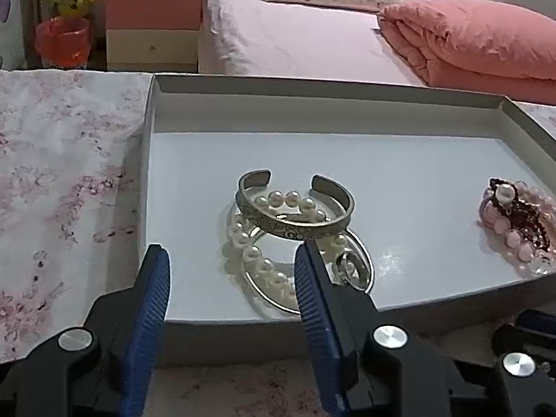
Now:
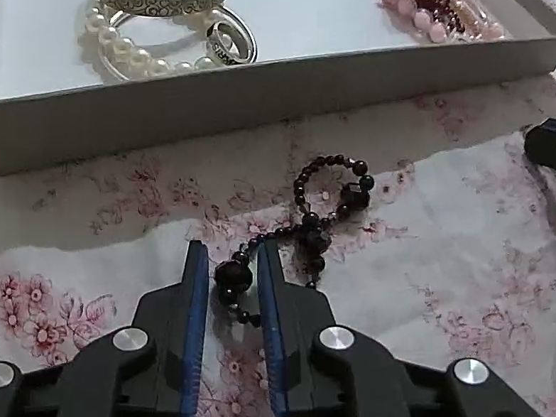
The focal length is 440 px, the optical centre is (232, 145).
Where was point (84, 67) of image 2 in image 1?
[227, 278]
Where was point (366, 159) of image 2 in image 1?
hidden
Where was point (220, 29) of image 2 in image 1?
[346, 258]
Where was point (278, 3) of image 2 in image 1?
[392, 224]
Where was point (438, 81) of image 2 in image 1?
[520, 305]
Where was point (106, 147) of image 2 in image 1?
[247, 358]
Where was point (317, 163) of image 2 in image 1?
hidden
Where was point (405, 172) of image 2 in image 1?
hidden
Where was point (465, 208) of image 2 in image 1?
hidden
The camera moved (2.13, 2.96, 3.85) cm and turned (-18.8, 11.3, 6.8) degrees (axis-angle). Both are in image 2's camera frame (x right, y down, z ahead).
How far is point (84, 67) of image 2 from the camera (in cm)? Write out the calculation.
Same point in image 1: (227, 278)
Lens distortion: too large to triangulate
Depth ≈ 17.3 cm
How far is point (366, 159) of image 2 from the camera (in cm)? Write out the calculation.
Same point in image 1: hidden, so can't triangulate
Depth ≈ 16.5 cm
